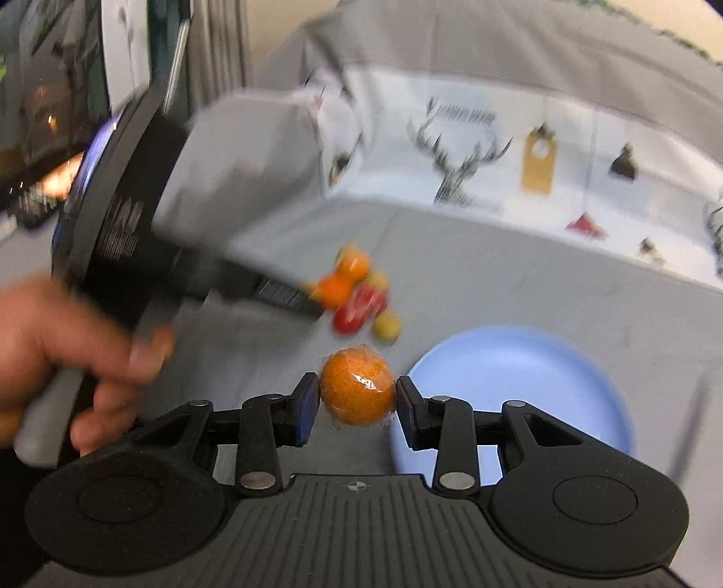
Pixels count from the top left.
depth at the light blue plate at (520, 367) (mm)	277
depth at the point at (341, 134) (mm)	561
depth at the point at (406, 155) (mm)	589
